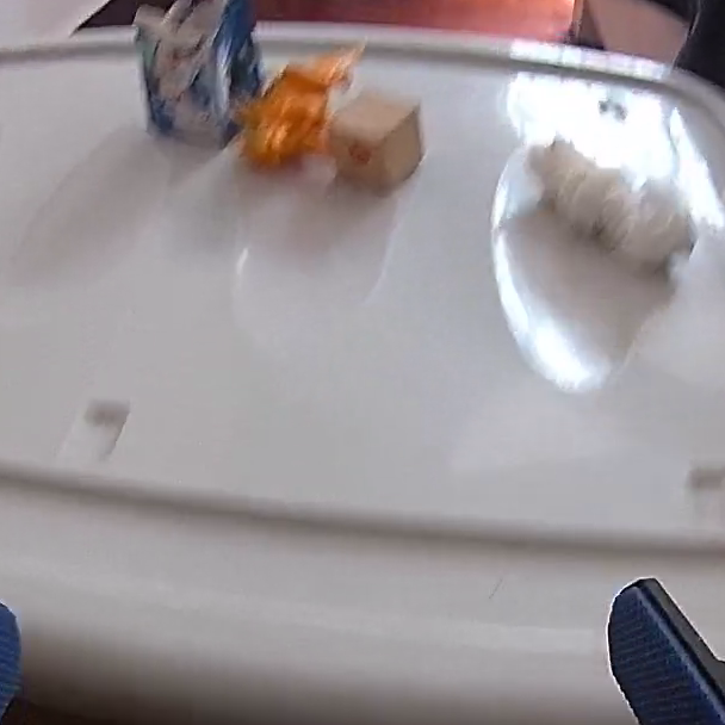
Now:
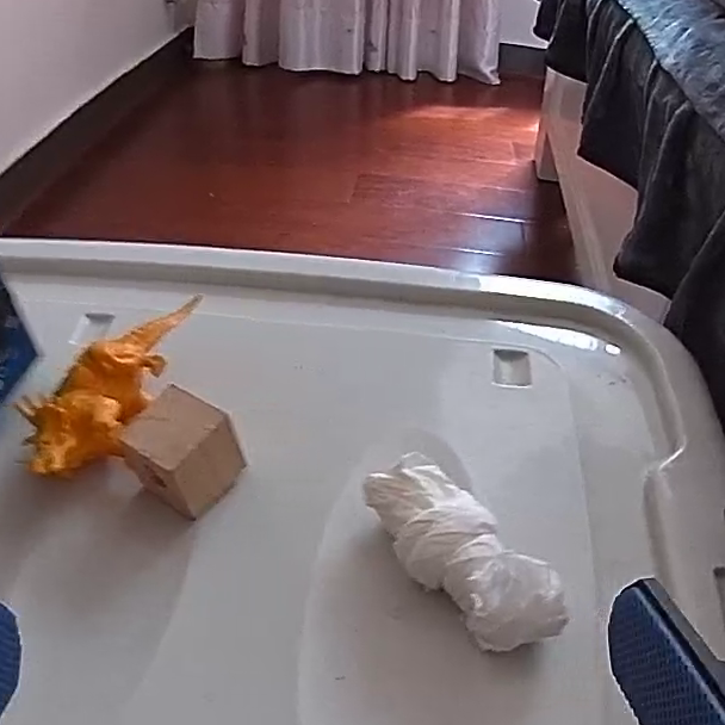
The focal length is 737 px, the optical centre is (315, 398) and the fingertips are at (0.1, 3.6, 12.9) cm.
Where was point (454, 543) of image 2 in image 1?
[606, 185]
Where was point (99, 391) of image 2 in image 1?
[301, 97]
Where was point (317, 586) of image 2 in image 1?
[498, 231]
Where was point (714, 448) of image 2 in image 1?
out of view
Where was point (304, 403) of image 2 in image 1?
[457, 124]
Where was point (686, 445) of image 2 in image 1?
out of view
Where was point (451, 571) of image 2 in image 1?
[607, 205]
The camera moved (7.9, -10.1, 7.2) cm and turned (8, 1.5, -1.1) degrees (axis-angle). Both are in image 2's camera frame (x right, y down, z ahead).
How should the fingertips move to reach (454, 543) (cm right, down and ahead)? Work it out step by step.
Match in image 1: (606, 185)
Lens distortion: too large to triangulate
Depth by eye ~ 25.1 cm
Right of the camera ~ 4.9 cm
Down from the camera ~ 5.1 cm
From the fingertips = (right, down, depth) - fingertips = (4.9, 5.1, 25.1) - (0.1, 3.6, 12.9) = (4.8, 1.5, 12.2) cm
If I closed now, would that point be between the fingertips? no
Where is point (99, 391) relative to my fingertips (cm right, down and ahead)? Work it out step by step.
Match in image 1: (301, 97)
Lens distortion: significant, but it mostly cancels in the depth
Corrected for the turn = (301, 97) rotated by (-8, -1.5, 1.1) degrees = (287, 211)
Shift in x = 287 - 99 = 188 px
Pixels from centre = 287 - 315 = -28 px
Depth = (focal length * move right - pixels from centre * move ahead) / shift = (737 * 7.9 - (-28) * 7.2) / 188 = (5822.3 - (-201.6)) / 188 = 6023.9 / 188 = 32.0 cm
Right of the camera ~ -9.7 cm
Down from the camera ~ -0.3 cm
From the fingertips = (right, down, depth) - fingertips = (-9.7, -0.3, 32.0) - (0.1, 3.6, 12.9) = (-9.8, -3.9, 19.1) cm
If I closed now, would that point be between the fingertips? no
